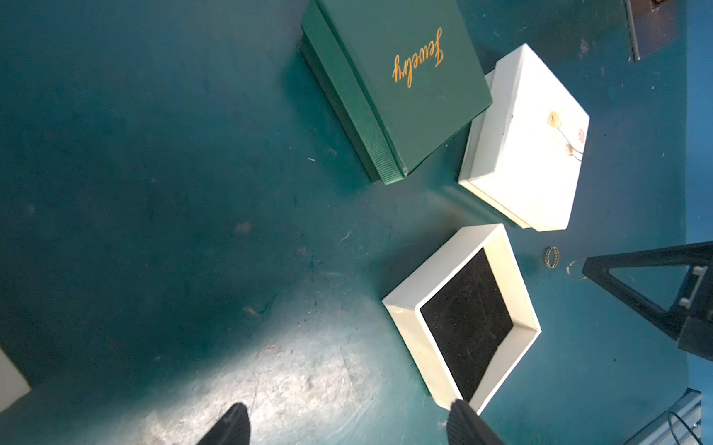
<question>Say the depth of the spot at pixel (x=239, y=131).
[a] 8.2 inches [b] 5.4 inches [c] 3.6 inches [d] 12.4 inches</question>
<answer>b</answer>
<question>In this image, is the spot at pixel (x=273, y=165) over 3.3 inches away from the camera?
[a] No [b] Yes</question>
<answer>b</answer>
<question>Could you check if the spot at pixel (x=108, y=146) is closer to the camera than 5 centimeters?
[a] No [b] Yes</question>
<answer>a</answer>
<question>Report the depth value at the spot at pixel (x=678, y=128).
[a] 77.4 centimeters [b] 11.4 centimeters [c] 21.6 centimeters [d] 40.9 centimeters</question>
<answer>d</answer>
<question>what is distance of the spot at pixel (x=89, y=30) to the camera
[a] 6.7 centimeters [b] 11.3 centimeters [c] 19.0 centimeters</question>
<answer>b</answer>
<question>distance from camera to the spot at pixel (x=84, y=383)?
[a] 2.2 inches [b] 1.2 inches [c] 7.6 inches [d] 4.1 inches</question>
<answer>d</answer>
